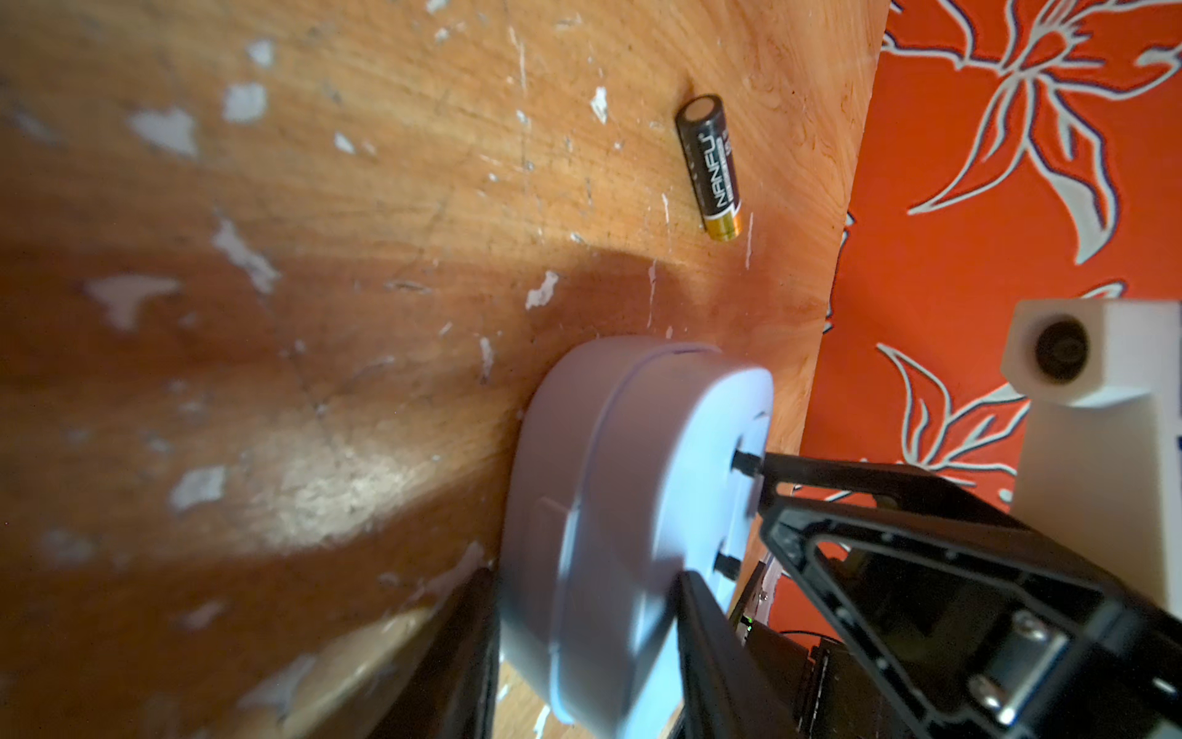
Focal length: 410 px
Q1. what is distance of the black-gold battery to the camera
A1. About 12.6 centimetres.

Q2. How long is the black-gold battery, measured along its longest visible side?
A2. About 4.9 centimetres, I think.

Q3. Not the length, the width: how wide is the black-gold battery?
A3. It's about 1.4 centimetres across.

